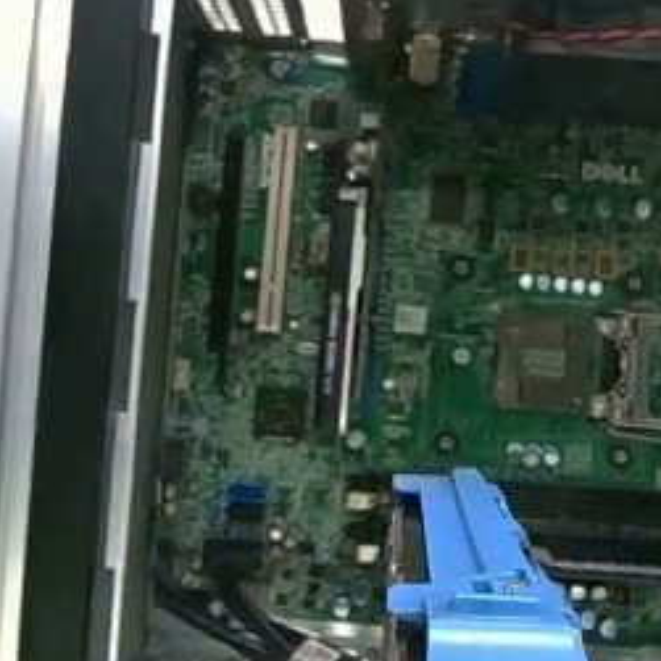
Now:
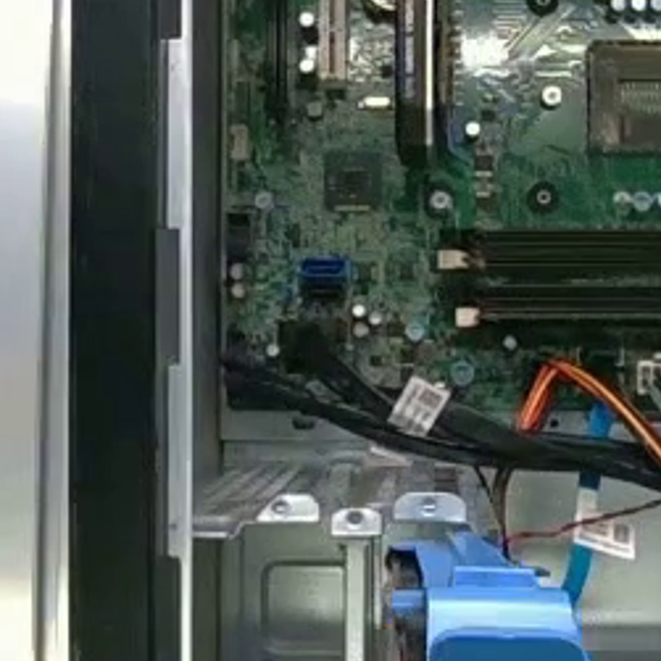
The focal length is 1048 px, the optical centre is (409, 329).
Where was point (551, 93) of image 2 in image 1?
[461, 353]
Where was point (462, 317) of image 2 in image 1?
[363, 553]
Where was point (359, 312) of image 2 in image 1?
[275, 535]
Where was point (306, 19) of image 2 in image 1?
[251, 268]
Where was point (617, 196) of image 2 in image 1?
[511, 446]
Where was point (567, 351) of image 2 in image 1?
hidden
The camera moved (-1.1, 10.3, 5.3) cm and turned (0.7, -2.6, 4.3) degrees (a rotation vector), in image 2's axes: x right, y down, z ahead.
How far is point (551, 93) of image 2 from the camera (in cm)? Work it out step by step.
In image 1: (461, 353)
Lens distortion: small
With the camera's turn undone = (461, 353) rotated by (-0.7, 2.6, -4.3) degrees = (511, 360)
Parallax in y = 360 - 93 = 267 px
Pixels from centre = 360 - 329 = 31 px
Depth = (focal length * move down - pixels from centre * move ahead) / parallax = (1048 * 10.3 - 31 * 5.3) / 267 = (10794.4 - 164.3) / 267 = 10630.1 / 267 = 39.8 cm
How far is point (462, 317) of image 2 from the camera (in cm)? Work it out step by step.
In image 1: (363, 553)
Lens distortion: small
With the camera's turn undone = (363, 553) rotated by (-0.7, 2.6, -4.3) degrees = (428, 567)
Parallax in y = 567 - 317 = 250 px
Pixels from centre = 567 - 329 = 238 px
Depth = (focal length * move down - pixels from centre * move ahead) / parallax = (1048 * 10.3 - 238 * 5.3) / 250 = (10794.4 - 1261.4) / 250 = 9533 / 250 = 38.1 cm
